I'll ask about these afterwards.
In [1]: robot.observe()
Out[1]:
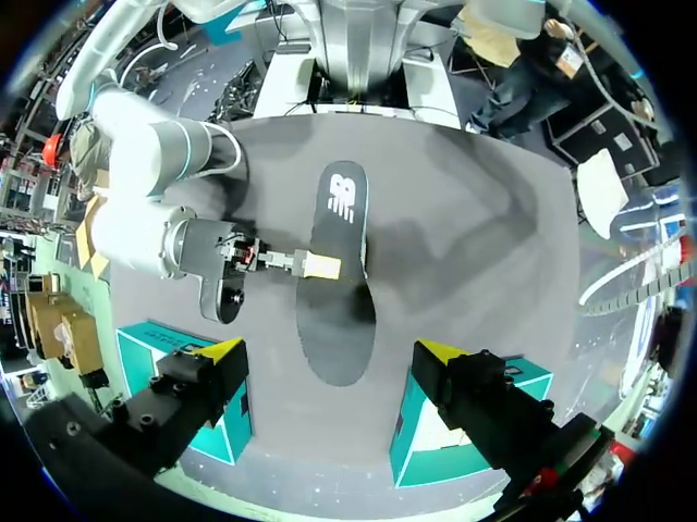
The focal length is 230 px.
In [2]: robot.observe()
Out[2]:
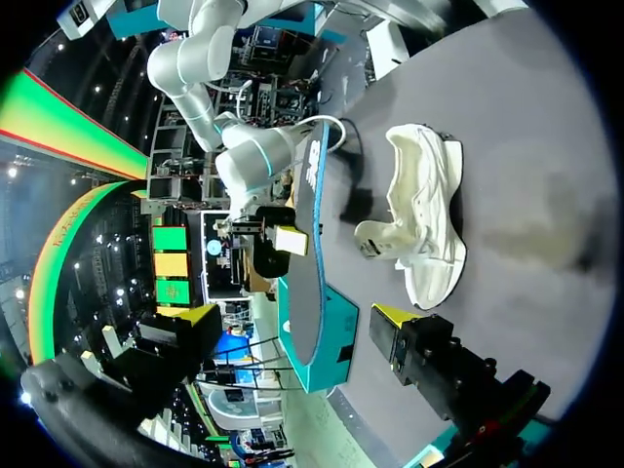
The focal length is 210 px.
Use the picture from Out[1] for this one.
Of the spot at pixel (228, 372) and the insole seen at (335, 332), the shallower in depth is the spot at pixel (228, 372).
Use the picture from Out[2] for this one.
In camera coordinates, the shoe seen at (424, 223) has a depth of 232 millimeters.
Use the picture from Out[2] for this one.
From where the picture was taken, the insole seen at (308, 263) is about 198 millimeters away.
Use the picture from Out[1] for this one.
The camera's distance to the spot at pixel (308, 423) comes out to 483 millimeters.
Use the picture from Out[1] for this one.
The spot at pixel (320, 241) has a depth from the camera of 255 millimeters.
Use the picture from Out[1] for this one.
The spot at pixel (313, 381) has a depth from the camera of 489 millimeters.
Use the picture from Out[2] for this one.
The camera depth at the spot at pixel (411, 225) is 278 millimeters.
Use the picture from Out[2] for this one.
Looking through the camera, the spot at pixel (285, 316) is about 830 millimeters away.
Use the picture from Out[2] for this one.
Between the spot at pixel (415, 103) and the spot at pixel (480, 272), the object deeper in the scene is the spot at pixel (415, 103).
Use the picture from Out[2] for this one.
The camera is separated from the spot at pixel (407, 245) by 256 millimeters.
